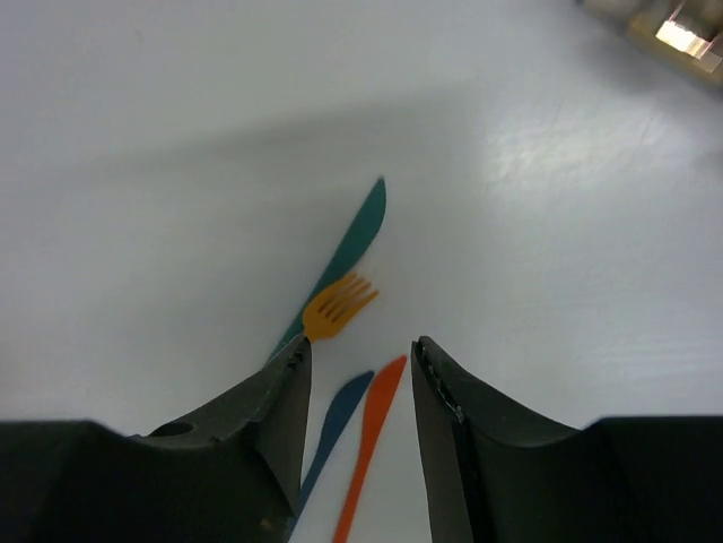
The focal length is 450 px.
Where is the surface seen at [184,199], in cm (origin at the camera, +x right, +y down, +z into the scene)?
(-10.0, -4.1, 24.4)

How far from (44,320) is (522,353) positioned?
291mm

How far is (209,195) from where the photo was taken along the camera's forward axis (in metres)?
0.240

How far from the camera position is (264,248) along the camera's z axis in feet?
0.796

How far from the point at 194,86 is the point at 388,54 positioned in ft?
0.331

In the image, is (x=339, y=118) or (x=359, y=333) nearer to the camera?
(x=339, y=118)

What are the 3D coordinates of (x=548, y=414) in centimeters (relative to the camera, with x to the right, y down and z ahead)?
(9.8, 7.6, 23.9)

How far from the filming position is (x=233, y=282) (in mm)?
251

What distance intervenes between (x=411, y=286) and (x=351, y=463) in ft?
0.383

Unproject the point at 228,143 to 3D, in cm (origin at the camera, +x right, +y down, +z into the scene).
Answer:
(-7.2, -6.9, 23.2)

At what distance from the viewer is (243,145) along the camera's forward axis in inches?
9.08

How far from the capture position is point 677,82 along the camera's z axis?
192 millimetres

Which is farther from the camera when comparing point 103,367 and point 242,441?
point 103,367

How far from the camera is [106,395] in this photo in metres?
0.286

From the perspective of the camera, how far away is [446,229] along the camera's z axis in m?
0.224

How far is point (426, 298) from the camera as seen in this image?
0.234 meters

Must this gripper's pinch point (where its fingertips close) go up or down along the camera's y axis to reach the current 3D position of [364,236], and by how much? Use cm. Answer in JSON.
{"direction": "up", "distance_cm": 4.3}

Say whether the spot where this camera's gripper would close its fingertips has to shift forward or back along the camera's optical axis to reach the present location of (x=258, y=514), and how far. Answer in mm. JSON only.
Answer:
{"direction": "back", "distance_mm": 74}

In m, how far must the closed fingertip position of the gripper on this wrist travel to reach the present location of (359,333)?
0.097

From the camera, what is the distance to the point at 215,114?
9.03 inches

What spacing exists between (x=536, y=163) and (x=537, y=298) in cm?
6.6

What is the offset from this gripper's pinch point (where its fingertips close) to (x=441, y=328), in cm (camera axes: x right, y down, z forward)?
(4.1, 0.5, 8.8)

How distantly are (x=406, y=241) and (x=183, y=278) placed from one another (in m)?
0.130

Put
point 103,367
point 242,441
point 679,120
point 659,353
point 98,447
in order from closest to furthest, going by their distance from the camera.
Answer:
point 98,447
point 242,441
point 679,120
point 659,353
point 103,367

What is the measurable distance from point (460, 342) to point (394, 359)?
1.46 inches

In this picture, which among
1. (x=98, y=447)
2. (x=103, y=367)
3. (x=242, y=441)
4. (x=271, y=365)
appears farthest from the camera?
(x=103, y=367)
